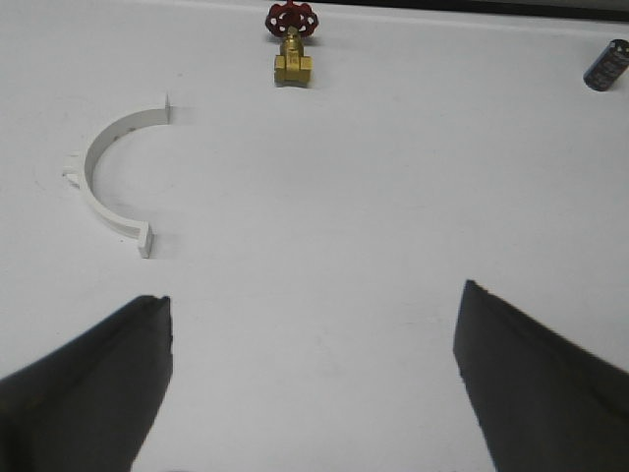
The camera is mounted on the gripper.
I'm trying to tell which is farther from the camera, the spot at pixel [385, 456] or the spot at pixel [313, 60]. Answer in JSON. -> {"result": "spot at pixel [313, 60]"}
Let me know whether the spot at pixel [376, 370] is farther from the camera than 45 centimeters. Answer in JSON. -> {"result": false}
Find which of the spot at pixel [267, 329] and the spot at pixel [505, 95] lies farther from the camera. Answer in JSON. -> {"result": "spot at pixel [505, 95]"}
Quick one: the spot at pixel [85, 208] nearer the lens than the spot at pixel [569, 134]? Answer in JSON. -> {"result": true}
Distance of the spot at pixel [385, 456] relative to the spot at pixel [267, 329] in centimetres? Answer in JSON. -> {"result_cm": 11.6}
